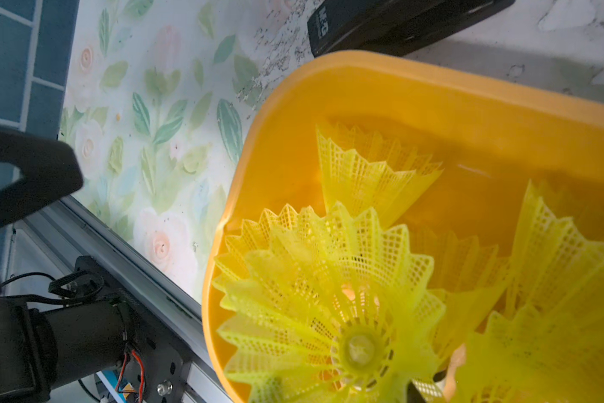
If the black stapler near (403, 2) were pushed a little toward the right edge of the frame, would it get farther from the centre?
[1] no
[2] yes
=> 2
In pixel coordinates with the origin at the top-left and y increasing downward, which has the smaller y value: the white-tipped neon yellow plastic shuttlecock near (377, 174) or the black stapler near (403, 2)?
[1] the black stapler
[2] the white-tipped neon yellow plastic shuttlecock
=> 1
Viewed upside down, would the black stapler near (403, 2) look lower in the photo than the white-tipped neon yellow plastic shuttlecock near (377, 174)?
[1] yes
[2] no
=> 1
